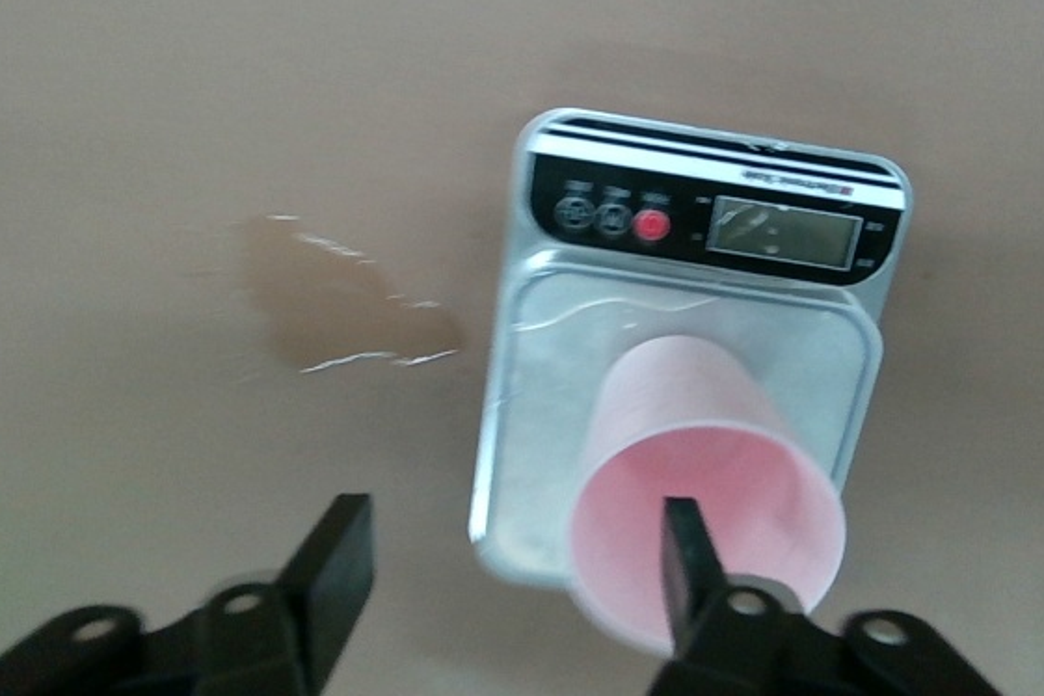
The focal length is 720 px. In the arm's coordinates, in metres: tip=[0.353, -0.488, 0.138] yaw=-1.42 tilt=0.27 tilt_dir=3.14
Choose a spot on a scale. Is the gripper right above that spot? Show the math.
Scale: pixel (654, 229)
Going straight down, the gripper lands at: (546, 316)
Offset right in the picture ≈ 0.041 m
Offset up in the picture ≈ 0.030 m
Picture right, in the arm's axes = (cos(yaw), sin(yaw)) = (cos(-1.42), sin(-1.42)) = (0.150, -0.989)
Picture up, in the arm's axes = (-sin(yaw), cos(yaw)) = (0.989, 0.150)
Move = offset right × picture right + offset up × picture up = 0.041 × (0.150, -0.989) + 0.030 × (0.989, 0.150) = (0.036, -0.036) m
Goal = tip + move = (0.353, -0.488) + (0.036, -0.036) = (0.389, -0.524) m
Length of the move = √(0.036² + (-0.036)²) = 0.051 m
Lined up (within 0.02 m)? 0.051 ≥ 0.02, so no
